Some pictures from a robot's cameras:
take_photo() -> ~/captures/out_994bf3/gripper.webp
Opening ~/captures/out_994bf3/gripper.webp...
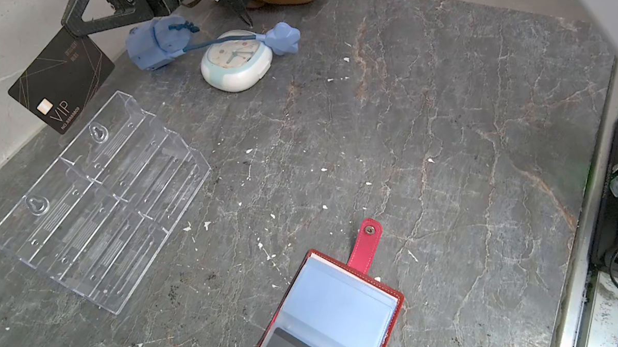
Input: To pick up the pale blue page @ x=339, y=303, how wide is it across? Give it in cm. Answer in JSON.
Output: {"value_cm": 6.0}
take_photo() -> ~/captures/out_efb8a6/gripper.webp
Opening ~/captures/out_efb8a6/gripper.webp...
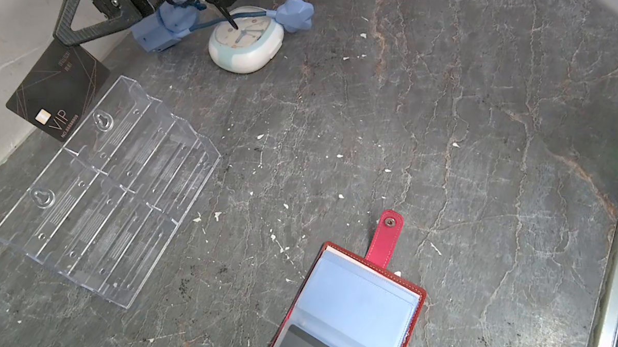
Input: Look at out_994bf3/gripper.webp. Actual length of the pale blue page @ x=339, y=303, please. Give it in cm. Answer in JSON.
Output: {"value_cm": 9.5}
